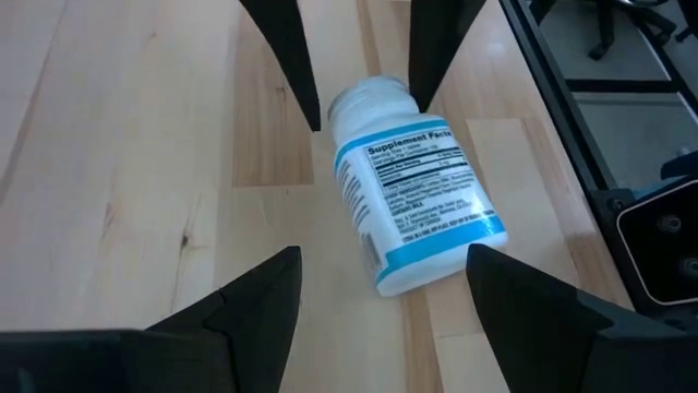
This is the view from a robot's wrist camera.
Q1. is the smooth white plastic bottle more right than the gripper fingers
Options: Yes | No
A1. Yes

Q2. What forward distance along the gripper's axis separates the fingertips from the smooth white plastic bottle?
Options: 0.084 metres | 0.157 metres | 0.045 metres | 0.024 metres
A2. 0.024 metres

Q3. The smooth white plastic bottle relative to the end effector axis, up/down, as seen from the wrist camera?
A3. 0.014 metres up

